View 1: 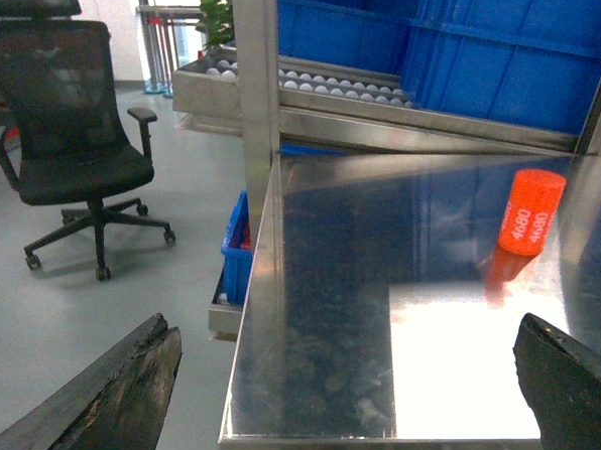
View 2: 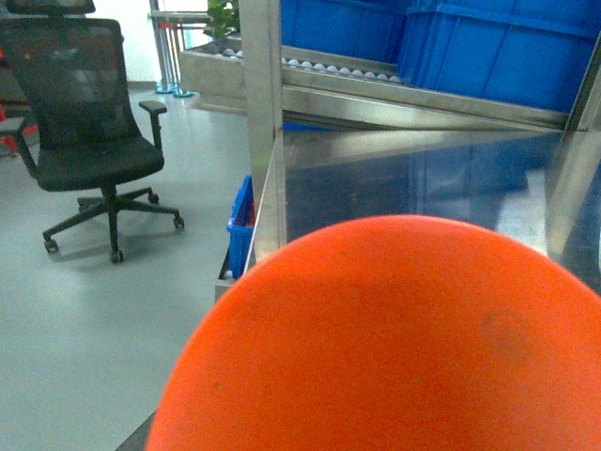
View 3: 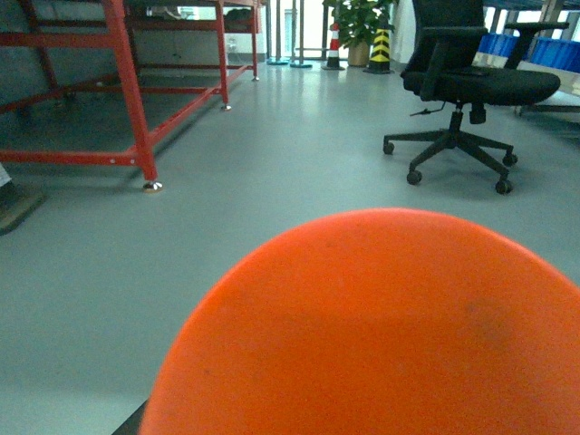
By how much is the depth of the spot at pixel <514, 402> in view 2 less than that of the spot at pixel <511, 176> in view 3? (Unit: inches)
63.9 inches
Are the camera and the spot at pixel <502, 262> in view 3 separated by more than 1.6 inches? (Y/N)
Y
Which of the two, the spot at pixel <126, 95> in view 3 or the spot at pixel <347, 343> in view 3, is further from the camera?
the spot at pixel <126, 95> in view 3
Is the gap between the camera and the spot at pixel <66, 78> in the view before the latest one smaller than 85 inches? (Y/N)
Y
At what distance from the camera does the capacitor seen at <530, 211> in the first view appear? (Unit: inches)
approx. 16.2 inches
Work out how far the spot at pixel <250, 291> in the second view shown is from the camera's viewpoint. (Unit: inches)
approx. 2.8 inches
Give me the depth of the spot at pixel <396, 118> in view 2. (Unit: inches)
approx. 28.6 inches
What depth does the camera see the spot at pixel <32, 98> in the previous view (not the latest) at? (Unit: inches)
approx. 63.8 inches
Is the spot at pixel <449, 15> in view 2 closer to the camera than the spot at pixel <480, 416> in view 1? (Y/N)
N
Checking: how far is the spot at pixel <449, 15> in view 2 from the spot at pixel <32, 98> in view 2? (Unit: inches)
approx. 68.4 inches
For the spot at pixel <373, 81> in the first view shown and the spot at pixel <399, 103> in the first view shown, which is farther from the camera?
the spot at pixel <373, 81> in the first view shown
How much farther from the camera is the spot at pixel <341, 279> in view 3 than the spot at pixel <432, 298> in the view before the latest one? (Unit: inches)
1.2 inches
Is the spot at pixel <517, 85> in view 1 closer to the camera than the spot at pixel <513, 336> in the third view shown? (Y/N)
N
